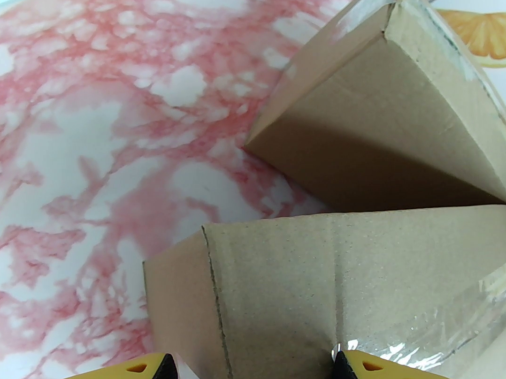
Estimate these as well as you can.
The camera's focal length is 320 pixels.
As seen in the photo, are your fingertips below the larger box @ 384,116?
Yes.
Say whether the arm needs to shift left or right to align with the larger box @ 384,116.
My answer: right.
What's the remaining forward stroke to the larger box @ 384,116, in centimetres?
The larger box @ 384,116: 11.3 cm.
